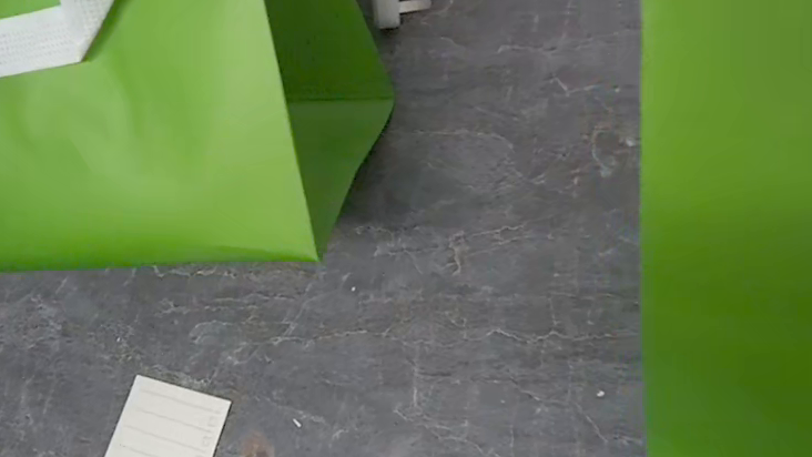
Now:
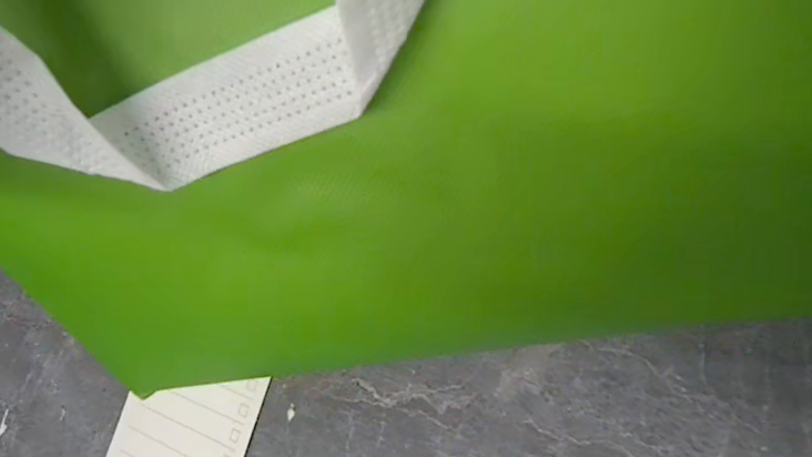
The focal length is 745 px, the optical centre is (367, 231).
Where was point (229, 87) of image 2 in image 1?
moved
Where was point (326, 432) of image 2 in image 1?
out of view
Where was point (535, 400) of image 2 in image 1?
out of view
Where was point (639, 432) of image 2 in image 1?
out of view
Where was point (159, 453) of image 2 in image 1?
out of view
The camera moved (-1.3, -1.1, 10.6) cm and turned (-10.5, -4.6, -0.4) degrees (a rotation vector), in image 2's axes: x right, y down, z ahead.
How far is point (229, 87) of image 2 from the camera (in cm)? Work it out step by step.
In image 1: it moved, so can't triangulate
Depth by eye ≈ 16.8 cm
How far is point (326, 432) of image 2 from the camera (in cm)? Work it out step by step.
In image 1: out of view, so can't triangulate
Depth by eye ≈ 28.5 cm
